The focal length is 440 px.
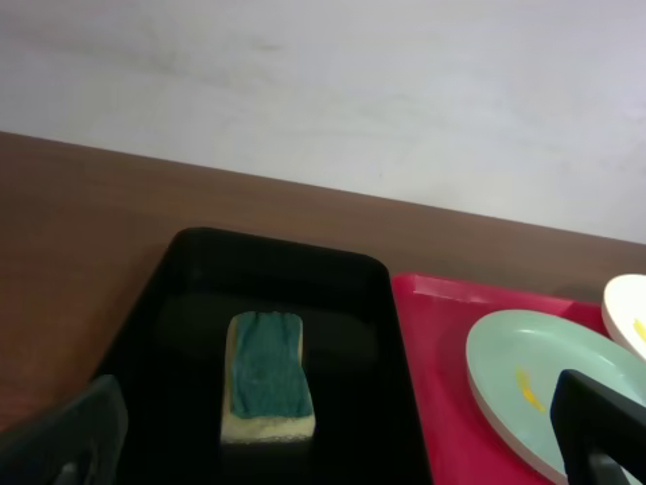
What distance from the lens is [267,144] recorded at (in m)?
0.597

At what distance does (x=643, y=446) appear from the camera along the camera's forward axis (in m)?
0.065

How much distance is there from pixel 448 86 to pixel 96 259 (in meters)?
0.460

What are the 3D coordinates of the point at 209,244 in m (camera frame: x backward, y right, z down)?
(-0.383, -0.098, 0.002)

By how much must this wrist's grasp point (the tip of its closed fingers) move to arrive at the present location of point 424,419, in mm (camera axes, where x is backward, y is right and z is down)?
(-212, 69, 92)

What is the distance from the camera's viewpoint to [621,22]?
53.3cm

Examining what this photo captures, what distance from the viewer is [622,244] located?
68.3 centimetres

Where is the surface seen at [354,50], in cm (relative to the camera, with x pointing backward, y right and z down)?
(-54.1, 4.0, -23.8)

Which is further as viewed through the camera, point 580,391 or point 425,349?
point 425,349

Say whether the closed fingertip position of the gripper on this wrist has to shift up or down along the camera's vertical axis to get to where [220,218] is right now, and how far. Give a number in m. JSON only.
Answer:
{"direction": "up", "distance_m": 0.060}

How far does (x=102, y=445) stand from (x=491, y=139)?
24.31 inches

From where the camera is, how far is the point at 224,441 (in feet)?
0.840

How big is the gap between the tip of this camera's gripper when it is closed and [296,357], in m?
0.205

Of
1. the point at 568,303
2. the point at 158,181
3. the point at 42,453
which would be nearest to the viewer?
the point at 42,453

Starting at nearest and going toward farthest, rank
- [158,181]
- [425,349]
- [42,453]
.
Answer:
[42,453], [425,349], [158,181]

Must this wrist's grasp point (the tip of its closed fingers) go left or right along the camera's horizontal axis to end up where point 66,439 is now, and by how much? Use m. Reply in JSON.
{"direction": "left", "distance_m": 0.048}

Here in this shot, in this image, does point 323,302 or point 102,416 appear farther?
point 323,302

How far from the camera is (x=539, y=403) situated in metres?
0.334

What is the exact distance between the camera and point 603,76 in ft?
1.855

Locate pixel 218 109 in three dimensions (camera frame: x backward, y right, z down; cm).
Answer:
(-57.3, -13.4, -17.2)

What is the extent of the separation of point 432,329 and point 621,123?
457 millimetres

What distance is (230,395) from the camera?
0.859ft

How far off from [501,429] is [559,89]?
476mm

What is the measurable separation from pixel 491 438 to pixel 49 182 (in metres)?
0.501

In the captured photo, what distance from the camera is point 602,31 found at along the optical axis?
21.16 inches

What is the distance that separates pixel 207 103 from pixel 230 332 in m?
0.361

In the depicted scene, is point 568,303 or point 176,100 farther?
point 176,100
